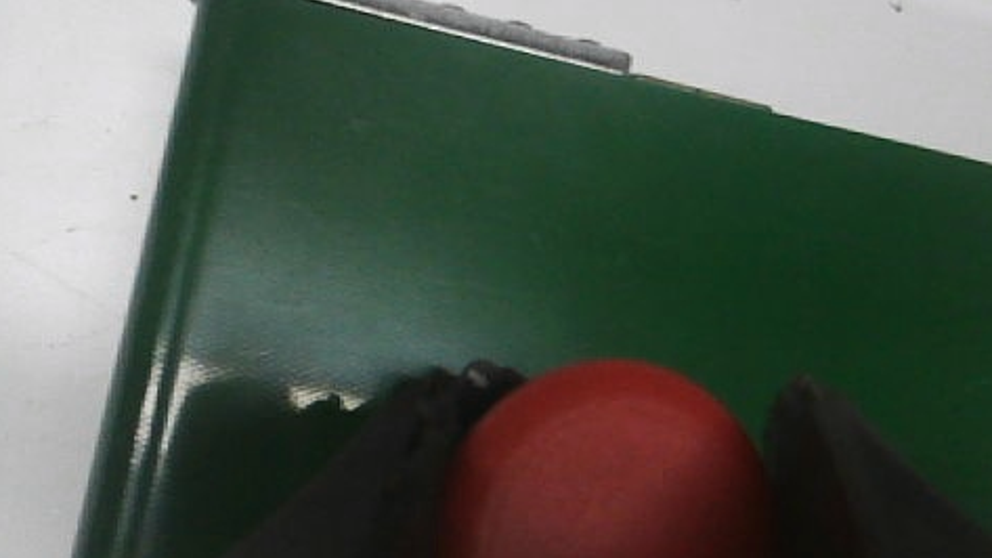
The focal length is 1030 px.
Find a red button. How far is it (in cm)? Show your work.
Position in the image: (605, 529)
Endpoints: (439, 555), (768, 555)
Apparent span = 768 − 439 = 329 px
Actual span ≈ 3.6 cm
Distance = focal length × actual span ÷ apparent span = 1030 × 3.6 ÷ 329 = 11.3 cm
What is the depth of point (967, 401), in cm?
21.7
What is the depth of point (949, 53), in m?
0.318
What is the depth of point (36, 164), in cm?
22.8
